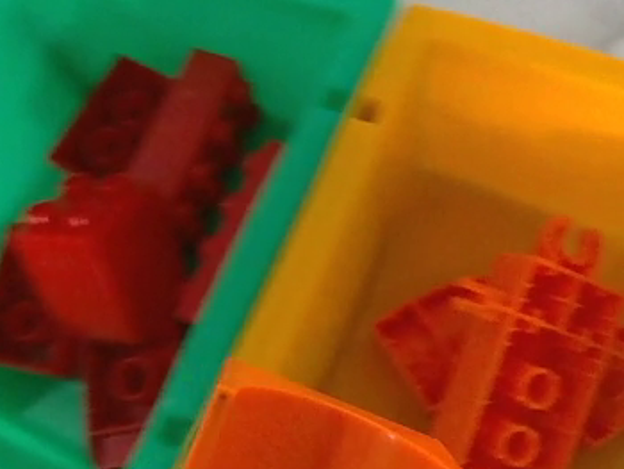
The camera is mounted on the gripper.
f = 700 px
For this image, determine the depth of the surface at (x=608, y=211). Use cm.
21.8 cm
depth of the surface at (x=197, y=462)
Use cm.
8.2 cm
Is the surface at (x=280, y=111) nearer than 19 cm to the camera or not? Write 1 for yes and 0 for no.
0
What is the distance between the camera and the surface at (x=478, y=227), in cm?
23.9 cm
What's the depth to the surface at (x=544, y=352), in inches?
7.4 in
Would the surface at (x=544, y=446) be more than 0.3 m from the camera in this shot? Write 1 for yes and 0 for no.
0
